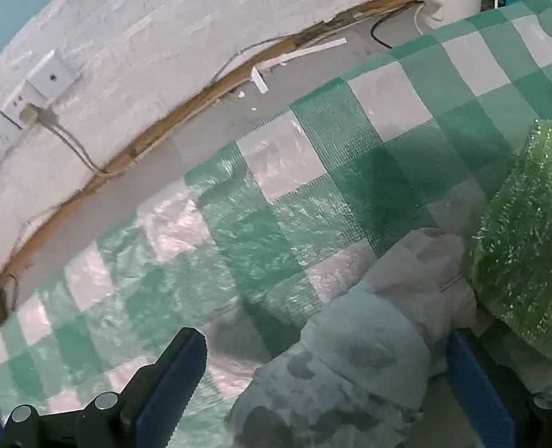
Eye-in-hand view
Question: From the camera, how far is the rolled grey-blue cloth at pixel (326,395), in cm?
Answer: The rolled grey-blue cloth at pixel (326,395) sits about 8.9 cm away.

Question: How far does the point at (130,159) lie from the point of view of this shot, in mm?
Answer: 731 mm from the camera.

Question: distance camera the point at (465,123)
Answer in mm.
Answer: Depth: 142 mm.

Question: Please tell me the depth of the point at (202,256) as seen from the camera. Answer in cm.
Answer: The point at (202,256) sits about 15.3 cm away.

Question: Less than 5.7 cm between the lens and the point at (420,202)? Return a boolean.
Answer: False

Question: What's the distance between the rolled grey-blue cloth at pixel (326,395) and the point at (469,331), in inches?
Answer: Best guess: 2.0 in.

